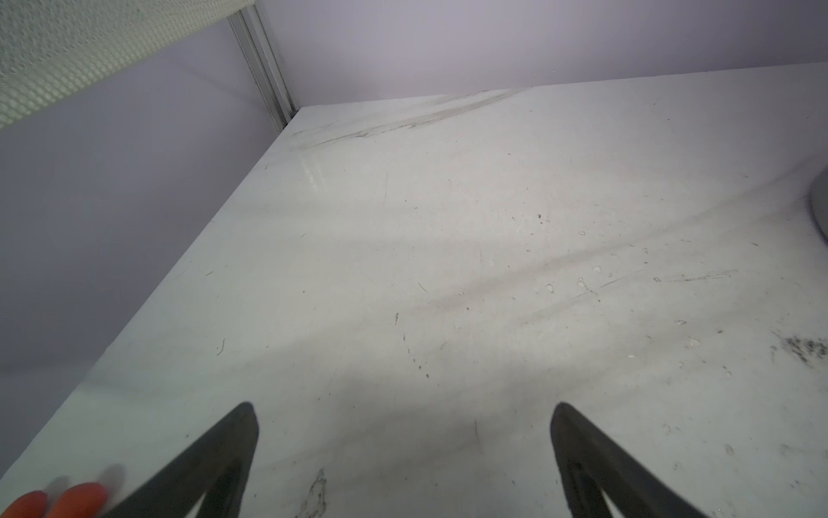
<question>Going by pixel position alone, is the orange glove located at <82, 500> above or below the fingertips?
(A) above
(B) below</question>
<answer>(B) below</answer>
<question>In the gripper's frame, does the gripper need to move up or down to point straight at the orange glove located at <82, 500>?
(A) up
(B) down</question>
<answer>(B) down</answer>
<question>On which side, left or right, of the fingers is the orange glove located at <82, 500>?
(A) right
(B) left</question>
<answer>(B) left</answer>
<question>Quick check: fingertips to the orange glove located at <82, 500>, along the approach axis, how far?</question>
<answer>0.013 metres</answer>
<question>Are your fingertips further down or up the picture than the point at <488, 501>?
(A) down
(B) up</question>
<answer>(B) up</answer>
